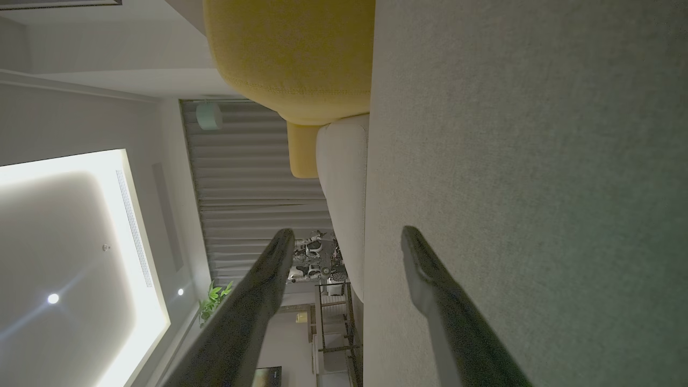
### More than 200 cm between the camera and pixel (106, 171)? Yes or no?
Yes.

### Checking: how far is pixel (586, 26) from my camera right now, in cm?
9.3 cm.

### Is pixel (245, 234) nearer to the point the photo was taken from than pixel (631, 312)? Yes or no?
No.

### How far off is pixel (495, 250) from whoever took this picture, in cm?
14.7 cm.

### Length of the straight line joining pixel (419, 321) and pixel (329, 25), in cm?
52.8 cm.

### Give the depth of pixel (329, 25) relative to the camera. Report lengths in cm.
49.2 cm.

